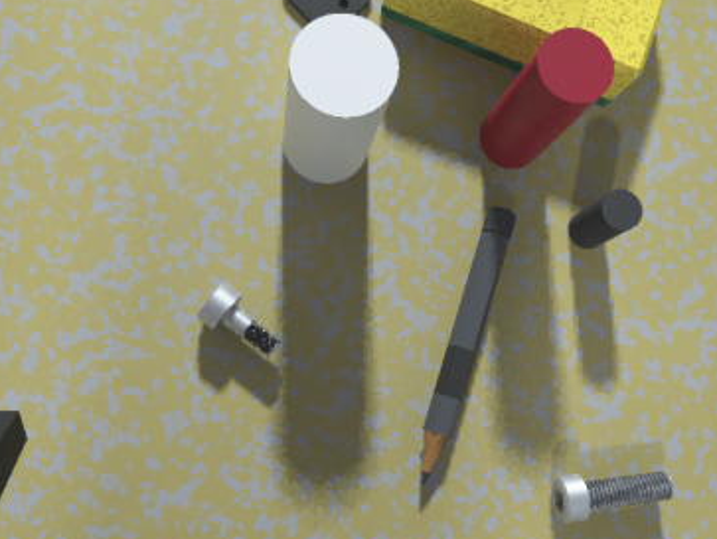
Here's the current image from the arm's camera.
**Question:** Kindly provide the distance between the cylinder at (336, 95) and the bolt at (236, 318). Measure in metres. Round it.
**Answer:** They're about 0.08 m apart.

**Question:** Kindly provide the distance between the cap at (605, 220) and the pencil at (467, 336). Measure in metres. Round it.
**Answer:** They're about 0.06 m apart.

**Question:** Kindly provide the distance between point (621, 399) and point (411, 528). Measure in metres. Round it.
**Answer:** They're about 0.09 m apart.

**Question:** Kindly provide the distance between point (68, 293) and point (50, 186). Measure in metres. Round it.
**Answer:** They're about 0.04 m apart.

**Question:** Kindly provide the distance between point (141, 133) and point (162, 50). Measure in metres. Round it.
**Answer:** They're about 0.03 m apart.

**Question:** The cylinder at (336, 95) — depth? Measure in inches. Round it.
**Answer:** Close to 9 in.

